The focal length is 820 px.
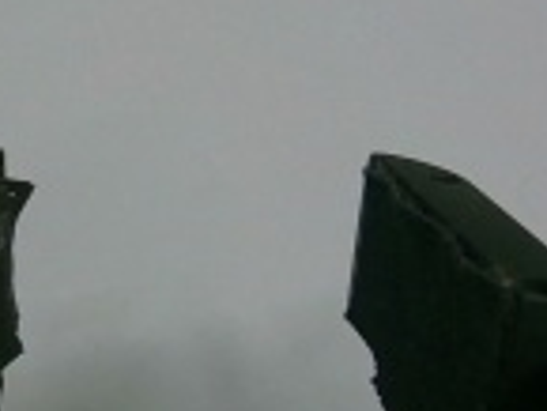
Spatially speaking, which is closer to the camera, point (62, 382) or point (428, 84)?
point (62, 382)

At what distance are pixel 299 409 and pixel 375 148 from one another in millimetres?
78

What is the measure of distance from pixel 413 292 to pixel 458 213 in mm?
10

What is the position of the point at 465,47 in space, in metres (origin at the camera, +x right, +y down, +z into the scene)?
(0.054, -0.046, 0.253)

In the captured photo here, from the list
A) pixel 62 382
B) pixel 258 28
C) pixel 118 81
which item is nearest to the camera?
pixel 62 382

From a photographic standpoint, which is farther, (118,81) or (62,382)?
(118,81)

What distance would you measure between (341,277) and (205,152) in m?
0.048

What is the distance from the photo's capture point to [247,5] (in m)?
0.254

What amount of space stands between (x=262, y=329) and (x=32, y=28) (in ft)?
0.388

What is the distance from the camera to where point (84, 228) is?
0.626ft

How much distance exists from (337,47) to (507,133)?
5.3 cm

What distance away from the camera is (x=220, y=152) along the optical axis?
21.3 cm

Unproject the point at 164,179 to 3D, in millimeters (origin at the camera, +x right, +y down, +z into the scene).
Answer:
(-28, -7, 204)

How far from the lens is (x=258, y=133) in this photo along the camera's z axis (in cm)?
21.9

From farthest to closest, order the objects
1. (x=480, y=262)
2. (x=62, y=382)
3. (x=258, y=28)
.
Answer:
(x=258, y=28) > (x=62, y=382) > (x=480, y=262)

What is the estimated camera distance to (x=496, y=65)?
0.816 ft

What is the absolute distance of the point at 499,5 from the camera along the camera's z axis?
0.878ft

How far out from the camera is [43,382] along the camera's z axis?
0.165 metres

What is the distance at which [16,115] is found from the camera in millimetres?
212

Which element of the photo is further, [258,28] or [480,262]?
[258,28]

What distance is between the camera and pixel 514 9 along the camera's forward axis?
268 mm

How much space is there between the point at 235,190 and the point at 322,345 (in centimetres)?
4.6

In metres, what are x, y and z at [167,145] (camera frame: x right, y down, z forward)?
(-0.028, -0.016, 0.212)
